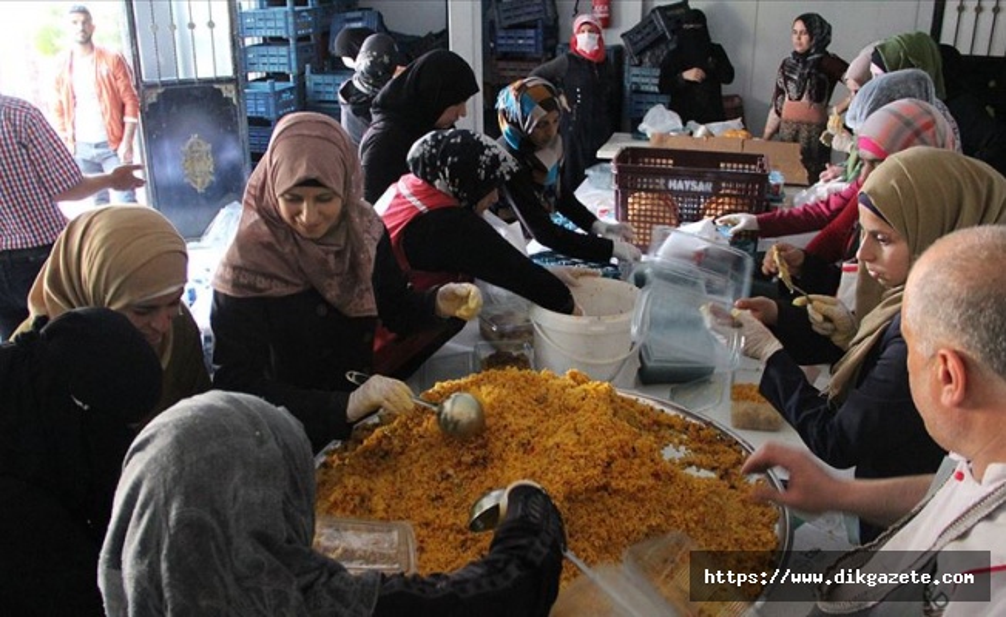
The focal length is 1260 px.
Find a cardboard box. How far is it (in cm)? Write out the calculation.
Pixel: (769, 150)
Edge pixels: (650, 136), (803, 164)
Size in pixels = sqrt((803 - 650)**2 + (164 - 136)**2) = 156 px
True size ~ 59.6 cm
Distance from the camera = focal length * true size / size in pixels = 1260 * 59.6 / 156 = 481.4 cm
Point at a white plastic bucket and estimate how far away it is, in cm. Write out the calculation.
Pixel: (588, 330)
Edge pixels: (537, 364), (638, 295)
Size in pixels = sqrt((638 - 537)**2 + (364 - 295)**2) = 122 px
True size ~ 30.5 cm
Distance from the camera = focal length * true size / size in pixels = 1260 * 30.5 / 122 = 315.0 cm
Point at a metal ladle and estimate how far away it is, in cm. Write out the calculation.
Pixel: (446, 411)
Edge pixels: (346, 374), (485, 424)
Size in pixels = sqrt((485 - 346)**2 + (424 - 374)**2) = 148 px
True size ~ 32.1 cm
Distance from the camera = focal length * true size / size in pixels = 1260 * 32.1 / 148 = 273.3 cm
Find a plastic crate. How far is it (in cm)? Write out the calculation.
Pixel: (685, 187)
Edge pixels: (616, 192), (767, 181)
Size in pixels = sqrt((767 - 616)**2 + (192 - 181)**2) = 151 px
True size ~ 47.9 cm
Distance from the camera = focal length * true size / size in pixels = 1260 * 47.9 / 151 = 399.7 cm
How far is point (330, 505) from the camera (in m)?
2.67
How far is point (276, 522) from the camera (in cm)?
227.3
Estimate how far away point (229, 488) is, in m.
2.23
